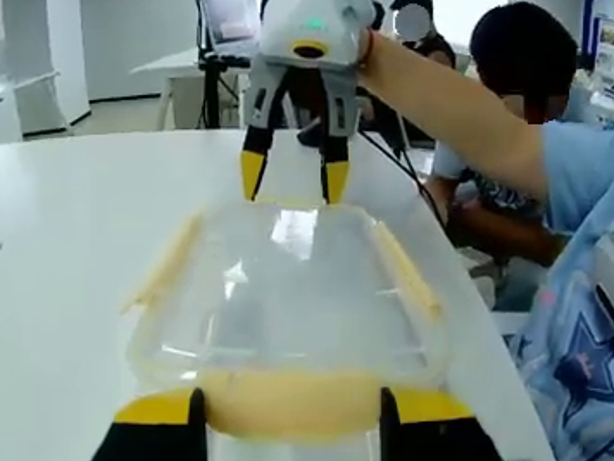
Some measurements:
(1) How far back from the lens is the spot at pixel 92,341? Roughly is fine. Spell it out.
Solution: two hundred fifty-five millimetres
(2) Is it the spot at pixel 249,322 or the spot at pixel 382,189 that's farther from the camera?
Solution: the spot at pixel 382,189
(3) How far is the spot at pixel 382,189 away from the spot at pixel 249,322? Roughly is fine. Spell it out.
Solution: three hundred forty-eight millimetres
(4) Looking at this photo, is the spot at pixel 347,384 farther from the camera than the spot at pixel 61,372?
Solution: nope
(5) Is the spot at pixel 559,299 further away from the camera than the spot at pixel 249,296?
Solution: yep
(6) Distance between the spot at pixel 249,296 and the spot at pixel 347,384 please
Roughly is fine. Spell it out.
Solution: one hundred thirty-three millimetres
